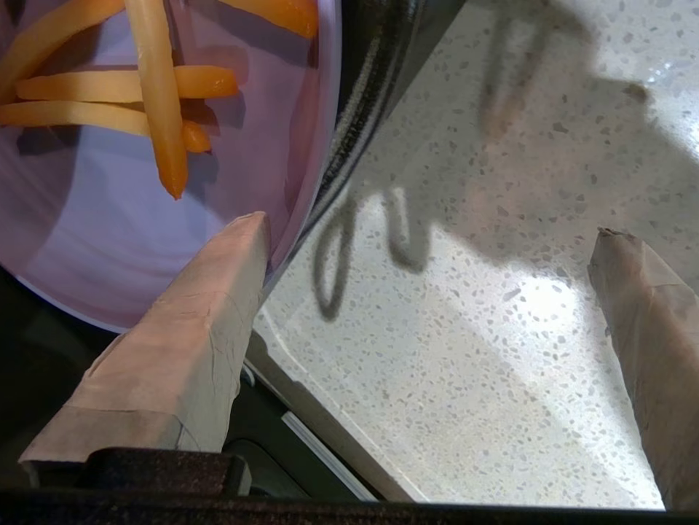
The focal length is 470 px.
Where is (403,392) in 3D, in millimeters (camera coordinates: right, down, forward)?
(27, 66, 236)

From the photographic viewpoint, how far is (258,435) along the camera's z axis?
0.873 feet

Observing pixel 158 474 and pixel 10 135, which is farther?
pixel 10 135

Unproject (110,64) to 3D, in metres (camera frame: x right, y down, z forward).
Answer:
(-0.080, -0.066, 0.163)

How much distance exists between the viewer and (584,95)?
14.4 cm

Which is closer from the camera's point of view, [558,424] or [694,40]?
[694,40]

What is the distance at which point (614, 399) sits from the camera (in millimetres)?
185

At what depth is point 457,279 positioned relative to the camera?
0.194 meters

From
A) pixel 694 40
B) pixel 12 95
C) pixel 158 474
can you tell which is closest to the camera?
pixel 158 474

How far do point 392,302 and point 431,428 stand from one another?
0.246ft

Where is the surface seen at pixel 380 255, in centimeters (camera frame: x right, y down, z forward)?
(1.4, -0.3, 20.6)

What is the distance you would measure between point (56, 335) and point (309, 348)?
0.122 m

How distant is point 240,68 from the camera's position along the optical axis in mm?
145

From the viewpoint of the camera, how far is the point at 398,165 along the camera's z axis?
18.4 centimetres

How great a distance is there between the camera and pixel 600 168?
0.151 meters

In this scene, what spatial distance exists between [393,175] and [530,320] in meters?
0.081

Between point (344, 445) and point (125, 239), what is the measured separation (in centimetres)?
16.7

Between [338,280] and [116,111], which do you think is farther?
[338,280]

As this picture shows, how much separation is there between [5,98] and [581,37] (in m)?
0.200

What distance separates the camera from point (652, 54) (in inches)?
5.17

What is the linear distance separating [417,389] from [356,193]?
0.334 feet

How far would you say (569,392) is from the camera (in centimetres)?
19.3

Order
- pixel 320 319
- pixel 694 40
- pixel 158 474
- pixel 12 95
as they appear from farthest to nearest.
pixel 320 319 > pixel 12 95 > pixel 694 40 > pixel 158 474
